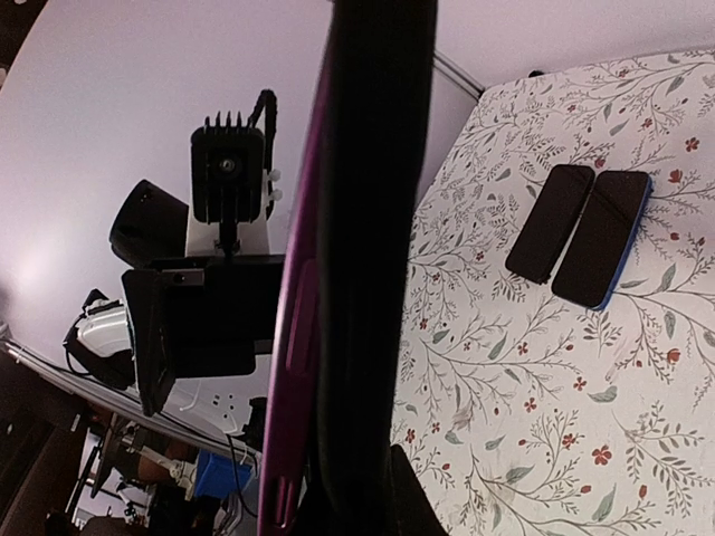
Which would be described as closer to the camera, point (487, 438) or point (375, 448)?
point (375, 448)

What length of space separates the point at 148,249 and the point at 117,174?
53.2cm

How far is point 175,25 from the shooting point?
581mm

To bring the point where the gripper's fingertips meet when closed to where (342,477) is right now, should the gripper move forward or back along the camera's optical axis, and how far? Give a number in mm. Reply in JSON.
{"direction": "back", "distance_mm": 42}

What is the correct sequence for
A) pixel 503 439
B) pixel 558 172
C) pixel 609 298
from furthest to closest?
pixel 558 172 > pixel 503 439 > pixel 609 298

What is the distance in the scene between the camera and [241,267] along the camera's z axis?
19.8cm

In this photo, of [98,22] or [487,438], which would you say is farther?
[98,22]

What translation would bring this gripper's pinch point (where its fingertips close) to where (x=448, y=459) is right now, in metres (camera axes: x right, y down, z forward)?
(0.095, 0.156, 0.274)

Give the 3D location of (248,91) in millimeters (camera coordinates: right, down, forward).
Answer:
(-214, -338, 661)

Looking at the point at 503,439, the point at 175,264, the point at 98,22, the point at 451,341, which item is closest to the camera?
the point at 175,264

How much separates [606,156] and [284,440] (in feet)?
1.443

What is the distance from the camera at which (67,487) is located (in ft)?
9.351

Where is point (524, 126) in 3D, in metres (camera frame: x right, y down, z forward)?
(0.254, -0.215, 0.523)

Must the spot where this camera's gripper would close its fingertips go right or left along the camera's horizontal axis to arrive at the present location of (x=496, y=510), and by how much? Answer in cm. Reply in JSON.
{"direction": "right", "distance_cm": 12.3}

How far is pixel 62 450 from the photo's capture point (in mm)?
3035

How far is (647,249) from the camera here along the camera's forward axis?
270mm

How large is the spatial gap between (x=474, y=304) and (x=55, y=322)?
849 mm

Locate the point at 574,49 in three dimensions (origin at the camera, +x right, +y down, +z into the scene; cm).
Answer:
(32.4, -32.6, 44.6)

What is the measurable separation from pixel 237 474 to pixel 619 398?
0.823 meters

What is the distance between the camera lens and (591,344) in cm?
28.7

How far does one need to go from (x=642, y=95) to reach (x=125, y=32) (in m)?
0.862

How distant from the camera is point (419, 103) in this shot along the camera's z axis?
0.119ft

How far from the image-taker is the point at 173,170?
66.2cm

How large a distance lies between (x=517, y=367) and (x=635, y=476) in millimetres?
168

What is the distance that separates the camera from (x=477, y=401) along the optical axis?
14.86 inches

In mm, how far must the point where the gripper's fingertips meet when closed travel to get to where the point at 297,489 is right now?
33

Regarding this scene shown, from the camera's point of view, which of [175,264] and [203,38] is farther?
[203,38]
